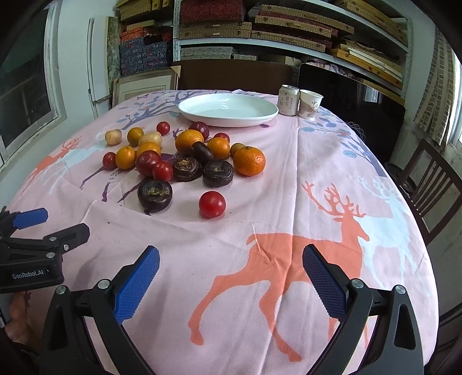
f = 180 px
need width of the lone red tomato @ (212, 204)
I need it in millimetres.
I'd estimate 30mm.

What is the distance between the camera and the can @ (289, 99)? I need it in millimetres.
It's about 439mm away.

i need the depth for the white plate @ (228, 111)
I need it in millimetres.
That's 446mm.

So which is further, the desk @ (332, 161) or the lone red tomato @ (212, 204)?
The desk is further away.

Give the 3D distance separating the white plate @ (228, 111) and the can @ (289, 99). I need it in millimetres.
The distance is about 180mm.

